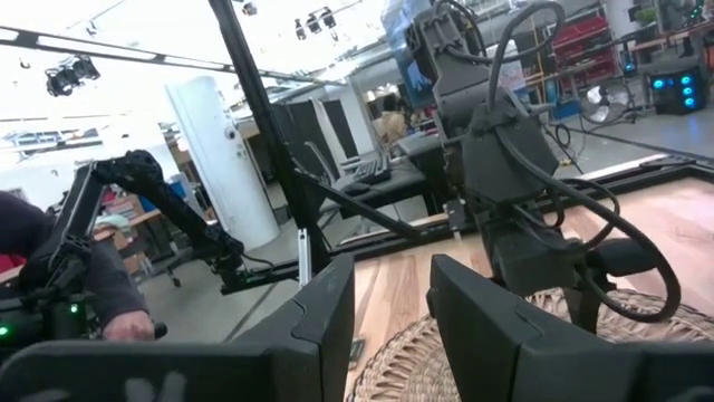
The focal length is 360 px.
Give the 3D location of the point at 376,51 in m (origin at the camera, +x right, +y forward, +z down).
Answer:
(0.240, 4.777, -1.973)

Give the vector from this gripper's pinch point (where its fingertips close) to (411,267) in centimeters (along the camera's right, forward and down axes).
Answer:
(8.8, 57.0, 10.4)

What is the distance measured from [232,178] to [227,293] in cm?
297.5

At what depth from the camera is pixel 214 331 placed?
2.552 meters

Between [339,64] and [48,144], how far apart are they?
3476mm

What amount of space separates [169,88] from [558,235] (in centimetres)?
388.3

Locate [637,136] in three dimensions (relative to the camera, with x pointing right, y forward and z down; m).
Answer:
(2.667, 3.437, -0.621)

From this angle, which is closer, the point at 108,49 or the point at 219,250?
the point at 219,250

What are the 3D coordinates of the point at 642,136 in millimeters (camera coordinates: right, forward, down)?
(2685, 3406, -616)

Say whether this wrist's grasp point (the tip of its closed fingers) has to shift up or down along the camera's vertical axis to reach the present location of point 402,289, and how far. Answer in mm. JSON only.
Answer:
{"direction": "down", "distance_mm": 129}

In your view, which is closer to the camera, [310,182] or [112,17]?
[310,182]

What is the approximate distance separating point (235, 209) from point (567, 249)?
3.708m

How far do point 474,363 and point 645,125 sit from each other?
4.765 meters

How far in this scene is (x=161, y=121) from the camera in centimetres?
430.4

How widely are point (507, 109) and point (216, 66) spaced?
4.113 m

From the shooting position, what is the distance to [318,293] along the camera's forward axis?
0.257 feet

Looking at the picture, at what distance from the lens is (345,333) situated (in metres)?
0.084

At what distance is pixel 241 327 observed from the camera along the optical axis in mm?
2474

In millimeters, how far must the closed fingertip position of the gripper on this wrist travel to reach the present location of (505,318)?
46

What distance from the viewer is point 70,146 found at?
4069 mm

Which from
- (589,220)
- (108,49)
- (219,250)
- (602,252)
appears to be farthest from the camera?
(108,49)

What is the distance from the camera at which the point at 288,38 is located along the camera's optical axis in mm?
4565

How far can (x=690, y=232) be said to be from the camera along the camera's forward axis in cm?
48.3

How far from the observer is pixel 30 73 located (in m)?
3.582

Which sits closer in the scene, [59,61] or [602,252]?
[602,252]

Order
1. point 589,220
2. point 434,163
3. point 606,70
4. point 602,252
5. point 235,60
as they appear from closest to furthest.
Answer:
point 602,252
point 589,220
point 235,60
point 434,163
point 606,70

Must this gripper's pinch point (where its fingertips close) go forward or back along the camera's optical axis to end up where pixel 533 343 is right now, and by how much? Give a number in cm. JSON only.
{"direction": "back", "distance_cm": 5.2}
